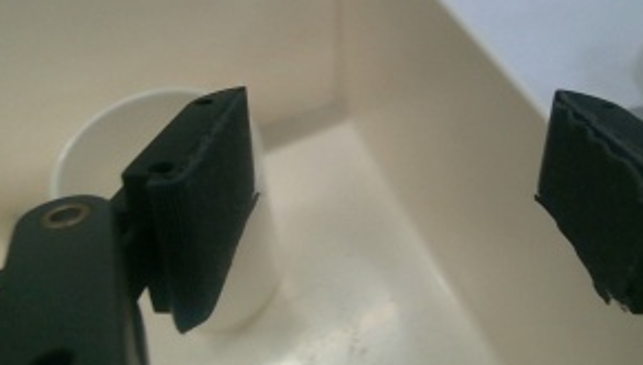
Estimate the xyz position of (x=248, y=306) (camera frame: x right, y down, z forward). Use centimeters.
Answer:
(-3.4, 5.9, 23.3)

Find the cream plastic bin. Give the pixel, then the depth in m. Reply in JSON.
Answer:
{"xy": [451, 111], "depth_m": 0.191}

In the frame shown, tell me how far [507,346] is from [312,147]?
0.158m

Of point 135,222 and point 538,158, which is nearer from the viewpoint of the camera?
point 135,222

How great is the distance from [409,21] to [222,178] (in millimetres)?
131

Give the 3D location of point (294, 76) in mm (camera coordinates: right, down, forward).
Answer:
(-15, -64, 289)

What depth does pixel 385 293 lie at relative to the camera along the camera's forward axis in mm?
252

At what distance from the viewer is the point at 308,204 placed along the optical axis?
0.923 ft

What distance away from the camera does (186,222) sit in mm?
82

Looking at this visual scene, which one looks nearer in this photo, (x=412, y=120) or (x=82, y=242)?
(x=82, y=242)

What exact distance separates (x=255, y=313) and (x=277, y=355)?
0.075 feet

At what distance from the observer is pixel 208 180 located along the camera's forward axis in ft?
0.291

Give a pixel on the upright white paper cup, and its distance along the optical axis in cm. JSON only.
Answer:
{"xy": [120, 140], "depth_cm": 19.8}

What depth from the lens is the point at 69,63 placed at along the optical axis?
0.233 m

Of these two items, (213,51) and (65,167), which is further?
(213,51)

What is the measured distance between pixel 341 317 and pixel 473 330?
68 mm

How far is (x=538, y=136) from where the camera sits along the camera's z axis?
14.8 cm

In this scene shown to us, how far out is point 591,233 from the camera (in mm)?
88

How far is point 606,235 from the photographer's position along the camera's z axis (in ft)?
0.273
